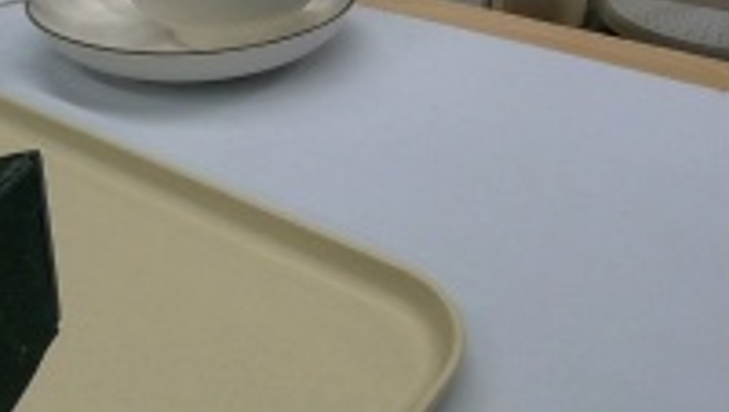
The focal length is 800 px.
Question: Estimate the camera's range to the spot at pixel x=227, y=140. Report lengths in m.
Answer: 0.348 metres

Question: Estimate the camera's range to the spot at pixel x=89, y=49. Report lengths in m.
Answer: 0.364 metres

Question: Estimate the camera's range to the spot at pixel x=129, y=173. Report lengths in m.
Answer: 0.310 metres

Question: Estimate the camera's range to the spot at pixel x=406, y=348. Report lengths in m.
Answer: 0.242 metres

